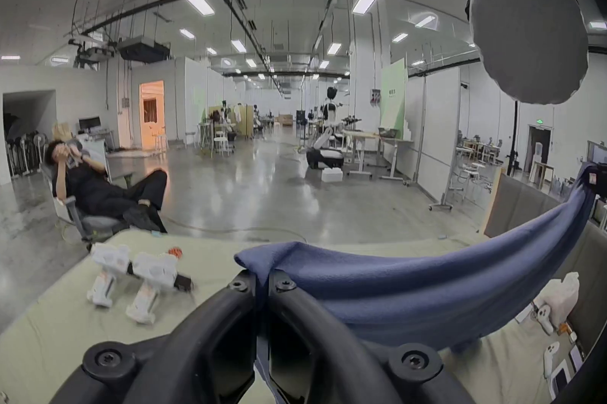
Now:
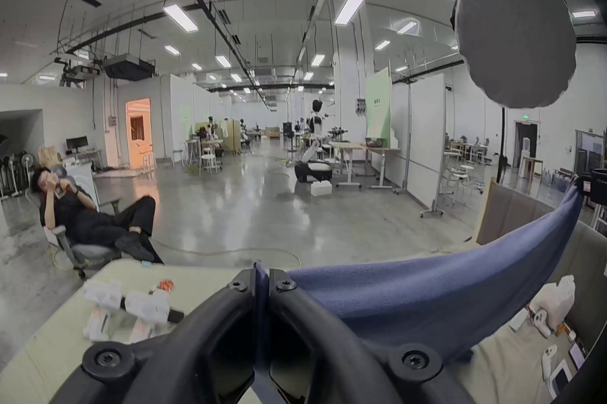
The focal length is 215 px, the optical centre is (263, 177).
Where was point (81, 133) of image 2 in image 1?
[94, 113]
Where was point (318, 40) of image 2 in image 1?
[335, 28]
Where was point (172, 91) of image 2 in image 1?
[186, 74]
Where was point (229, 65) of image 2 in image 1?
[244, 50]
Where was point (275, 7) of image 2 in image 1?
out of view
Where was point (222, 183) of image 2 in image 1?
[233, 166]
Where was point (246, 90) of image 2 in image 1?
[260, 76]
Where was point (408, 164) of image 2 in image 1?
[420, 157]
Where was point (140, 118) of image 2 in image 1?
[153, 101]
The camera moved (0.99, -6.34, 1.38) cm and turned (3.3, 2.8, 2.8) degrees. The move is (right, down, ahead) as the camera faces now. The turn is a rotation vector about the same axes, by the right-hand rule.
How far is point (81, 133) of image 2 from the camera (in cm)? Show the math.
In image 1: (94, 113)
Lens distortion: too large to triangulate
Estimated depth ~ 519.3 cm
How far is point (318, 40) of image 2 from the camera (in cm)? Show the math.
In image 1: (335, 28)
Lens distortion: too large to triangulate
Estimated depth ~ 572.2 cm
